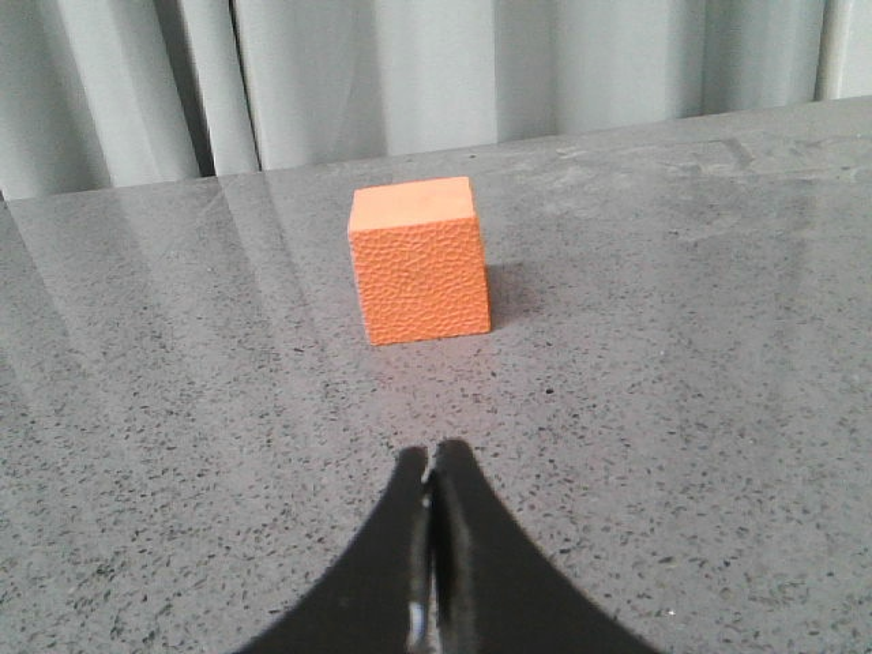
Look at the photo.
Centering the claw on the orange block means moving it 12 mm left and 1 mm up.
